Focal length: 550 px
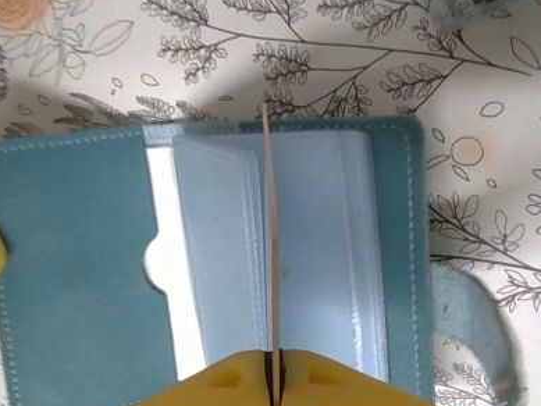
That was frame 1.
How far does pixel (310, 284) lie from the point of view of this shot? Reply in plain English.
In this image, the depth of pixel (310, 284) is roughly 152 mm.
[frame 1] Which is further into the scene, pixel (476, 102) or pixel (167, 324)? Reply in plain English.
Between pixel (476, 102) and pixel (167, 324), the more distant from the lens is pixel (167, 324).
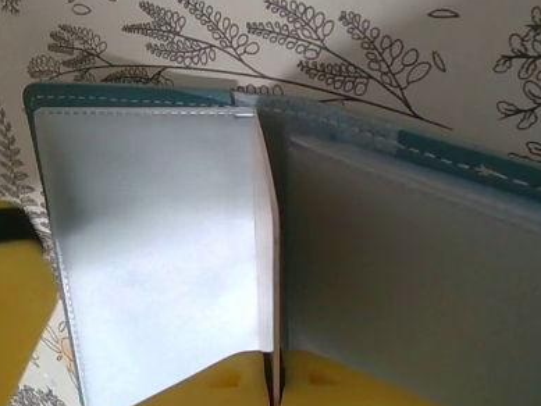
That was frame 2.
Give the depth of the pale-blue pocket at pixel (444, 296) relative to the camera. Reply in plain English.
From the lens, the pale-blue pocket at pixel (444, 296) is about 104 mm away.
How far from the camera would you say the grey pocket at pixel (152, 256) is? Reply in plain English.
From where the picture was taken, the grey pocket at pixel (152, 256) is about 144 mm away.
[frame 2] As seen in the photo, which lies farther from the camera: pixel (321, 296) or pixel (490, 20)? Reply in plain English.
Of pixel (321, 296) and pixel (490, 20), the one sitting further away is pixel (321, 296).
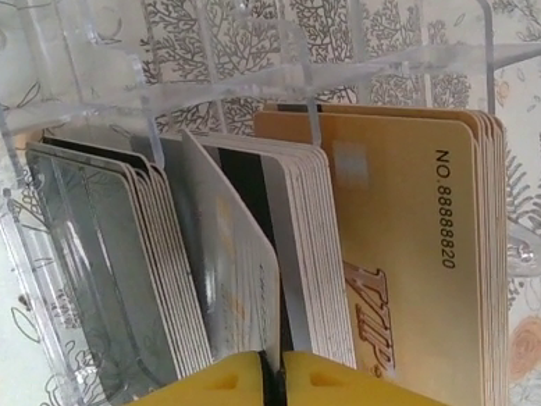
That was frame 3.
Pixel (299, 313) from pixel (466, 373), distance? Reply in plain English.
Measured in 3D, the distance from pixel (299, 313) to pixel (466, 373) is 38 mm.
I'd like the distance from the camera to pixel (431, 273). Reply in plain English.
In camera coordinates, pixel (431, 273) has a depth of 112 mm.
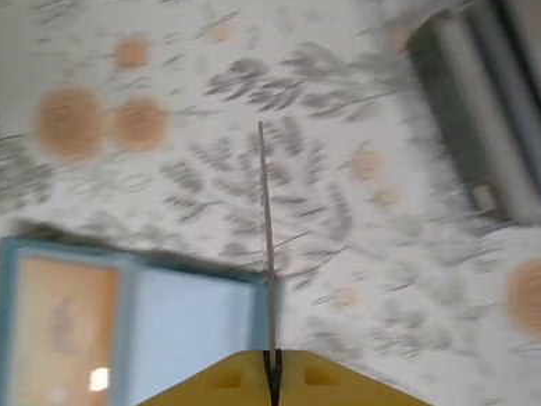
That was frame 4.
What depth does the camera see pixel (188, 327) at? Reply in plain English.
The camera sees pixel (188, 327) at a depth of 286 mm.
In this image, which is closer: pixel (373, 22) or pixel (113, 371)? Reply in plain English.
Between pixel (373, 22) and pixel (113, 371), the lens is nearest to pixel (373, 22).
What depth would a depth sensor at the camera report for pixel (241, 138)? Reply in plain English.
The distance from the camera to pixel (241, 138) is 278 mm.
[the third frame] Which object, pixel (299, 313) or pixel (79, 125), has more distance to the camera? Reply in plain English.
Of the two, pixel (299, 313) and pixel (79, 125), the farther is pixel (79, 125).
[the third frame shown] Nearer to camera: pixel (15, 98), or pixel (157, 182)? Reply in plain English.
Between pixel (15, 98) and pixel (157, 182), the one that comes first in depth is pixel (157, 182).
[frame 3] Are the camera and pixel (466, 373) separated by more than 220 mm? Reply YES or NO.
NO
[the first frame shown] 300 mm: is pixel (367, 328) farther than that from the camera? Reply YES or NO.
NO
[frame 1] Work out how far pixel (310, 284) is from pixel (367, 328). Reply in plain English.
The Euclidean distance from pixel (310, 284) to pixel (367, 328) measures 22 mm.
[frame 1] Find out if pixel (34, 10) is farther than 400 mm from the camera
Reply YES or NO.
NO
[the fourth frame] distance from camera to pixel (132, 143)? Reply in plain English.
Looking through the camera, pixel (132, 143) is about 290 mm away.
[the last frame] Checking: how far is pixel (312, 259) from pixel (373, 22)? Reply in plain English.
The actual distance between pixel (312, 259) and pixel (373, 22) is close to 121 mm.
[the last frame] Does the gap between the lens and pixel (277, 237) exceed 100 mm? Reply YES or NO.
YES
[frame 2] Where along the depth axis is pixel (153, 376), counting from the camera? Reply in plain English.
Looking through the camera, pixel (153, 376) is about 163 mm away.
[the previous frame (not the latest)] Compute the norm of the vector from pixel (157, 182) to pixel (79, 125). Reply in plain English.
The distance of pixel (157, 182) from pixel (79, 125) is about 59 mm.
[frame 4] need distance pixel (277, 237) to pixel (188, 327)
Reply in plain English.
Straight-line distance, pixel (277, 237) to pixel (188, 327): 66 mm.
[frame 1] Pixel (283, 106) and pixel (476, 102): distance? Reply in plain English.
As the crow flies, pixel (283, 106) to pixel (476, 102) is 58 mm.
